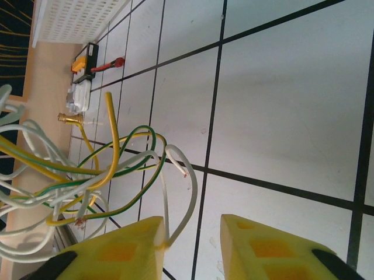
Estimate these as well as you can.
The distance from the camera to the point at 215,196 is 16.8 centimetres.
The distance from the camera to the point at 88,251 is 6.5 centimetres.
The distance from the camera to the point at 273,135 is 13.6 centimetres.
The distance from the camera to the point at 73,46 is 62.9 centimetres.
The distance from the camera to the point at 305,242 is 6.7 centimetres.
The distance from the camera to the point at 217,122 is 17.5 centimetres.
